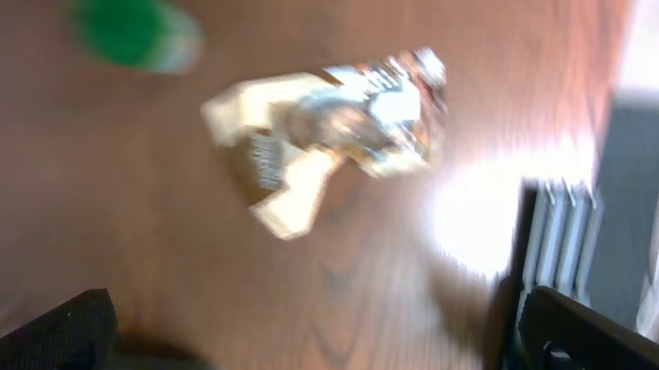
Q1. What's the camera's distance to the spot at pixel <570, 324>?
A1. 0.077 m

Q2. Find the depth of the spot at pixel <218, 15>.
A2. 0.352 m

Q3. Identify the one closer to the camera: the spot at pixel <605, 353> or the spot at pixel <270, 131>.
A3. the spot at pixel <605, 353>

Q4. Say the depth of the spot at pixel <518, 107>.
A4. 0.361 m

